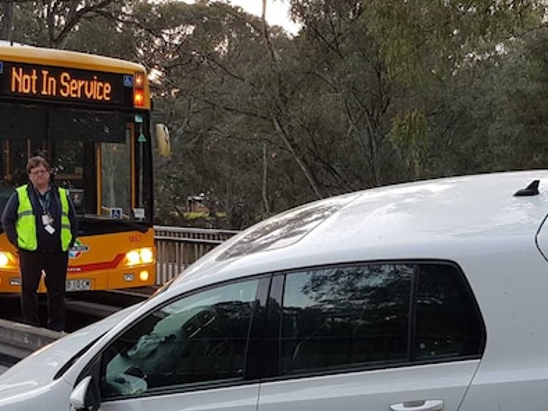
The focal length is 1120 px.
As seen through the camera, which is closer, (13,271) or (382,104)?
(13,271)

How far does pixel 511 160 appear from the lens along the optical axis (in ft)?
99.7

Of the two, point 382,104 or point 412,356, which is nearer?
point 412,356

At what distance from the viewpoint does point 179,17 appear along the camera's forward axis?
44217 millimetres

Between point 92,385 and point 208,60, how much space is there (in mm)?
35332

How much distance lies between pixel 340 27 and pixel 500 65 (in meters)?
8.93

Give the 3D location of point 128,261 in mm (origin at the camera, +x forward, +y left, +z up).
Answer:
(13786, 1781, -691)

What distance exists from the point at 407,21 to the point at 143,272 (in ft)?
23.1

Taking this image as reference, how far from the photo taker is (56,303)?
11543mm

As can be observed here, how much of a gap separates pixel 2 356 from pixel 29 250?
88.6 inches

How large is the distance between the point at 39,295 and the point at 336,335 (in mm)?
10666

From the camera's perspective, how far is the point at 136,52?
144 ft

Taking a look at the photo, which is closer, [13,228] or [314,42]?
[13,228]

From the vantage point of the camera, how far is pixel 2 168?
12852 mm

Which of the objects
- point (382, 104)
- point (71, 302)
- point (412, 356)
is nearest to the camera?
point (412, 356)

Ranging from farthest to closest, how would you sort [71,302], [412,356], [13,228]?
[71,302]
[13,228]
[412,356]

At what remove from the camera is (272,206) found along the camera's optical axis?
142ft

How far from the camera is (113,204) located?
1377 centimetres

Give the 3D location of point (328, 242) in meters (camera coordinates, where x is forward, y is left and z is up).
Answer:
(4.75, -0.23, -0.16)

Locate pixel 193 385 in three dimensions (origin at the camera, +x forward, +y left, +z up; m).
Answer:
(4.82, 0.35, -0.78)

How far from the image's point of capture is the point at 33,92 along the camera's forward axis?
42.8ft

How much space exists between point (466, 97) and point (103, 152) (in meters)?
22.9

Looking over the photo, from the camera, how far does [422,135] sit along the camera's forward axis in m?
21.0
